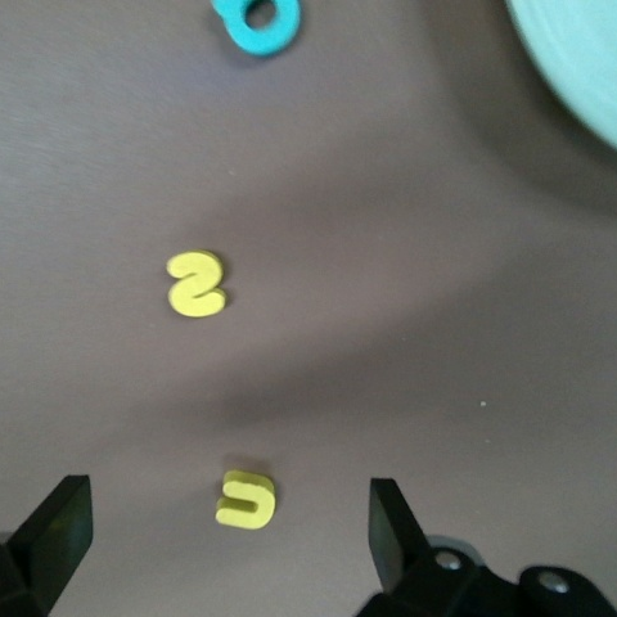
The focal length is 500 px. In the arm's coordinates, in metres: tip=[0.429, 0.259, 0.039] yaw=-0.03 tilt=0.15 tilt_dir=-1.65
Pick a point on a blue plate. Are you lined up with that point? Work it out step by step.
Blue plate: pixel (603, 52)
Where the gripper would land: (241, 421)
Offset right in the image ≈ 0.125 m
Offset up in the image ≈ 0.140 m
Image right, in the arm's axes = (cos(yaw), sin(yaw)) = (cos(-0.03), sin(-0.03)) = (1.000, -0.030)
Image up, in the arm's axes = (-sin(yaw), cos(yaw)) = (0.030, 1.000)
Move = offset right · image right + offset up · image up = 0.125 · (1.000, -0.030) + 0.140 · (0.030, 1.000) = (0.129, 0.136) m
Goal = tip + move = (0.429, 0.259) + (0.129, 0.136) = (0.558, 0.395) m
Distance to move = √(0.129² + 0.136²) = 0.187 m
Lined up (within 0.02 m)? 0.187 ≥ 0.02, so no
